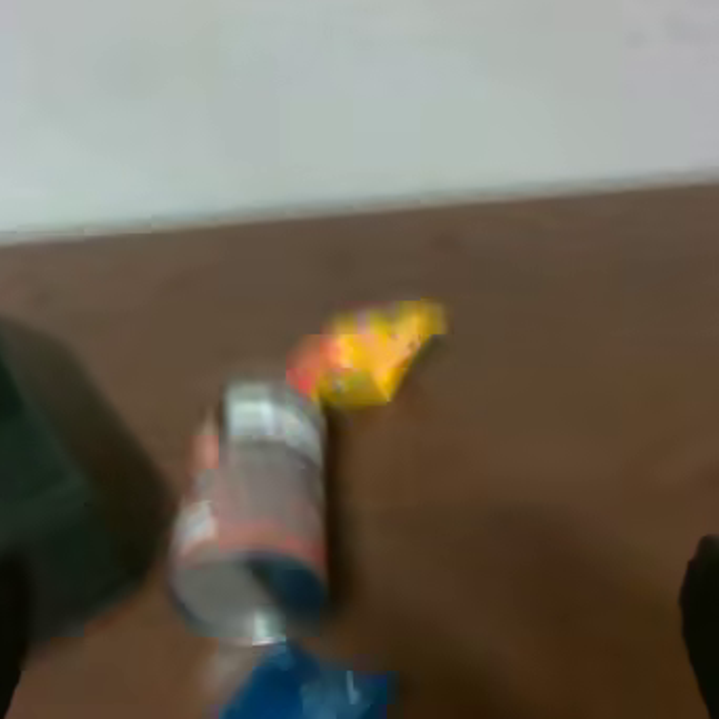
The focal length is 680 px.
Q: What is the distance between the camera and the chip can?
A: Roughly 26 centimetres.
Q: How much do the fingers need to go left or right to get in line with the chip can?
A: Left 4 centimetres.
